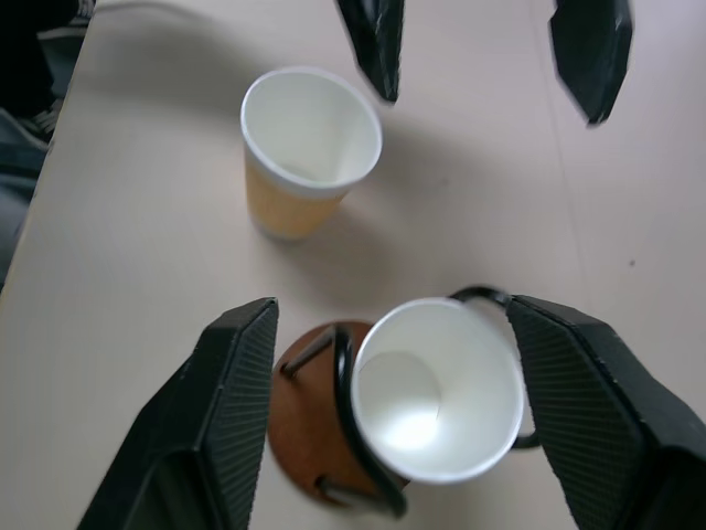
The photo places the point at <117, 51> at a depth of 0.298 meters.
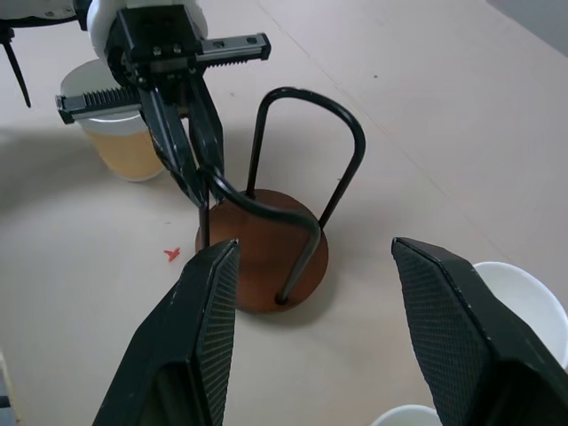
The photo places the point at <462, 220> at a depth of 0.348 meters.
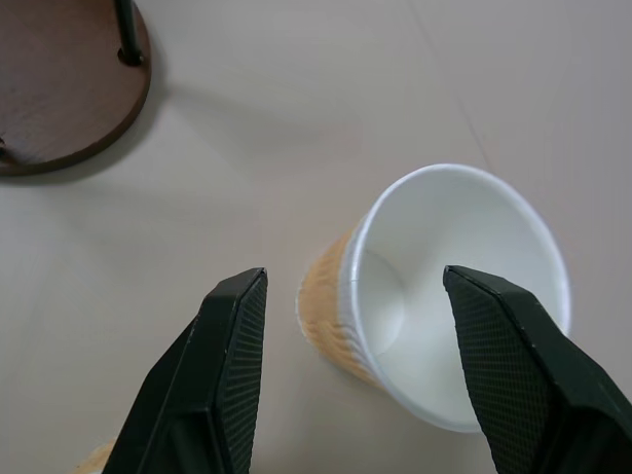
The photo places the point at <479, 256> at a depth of 0.151 meters.
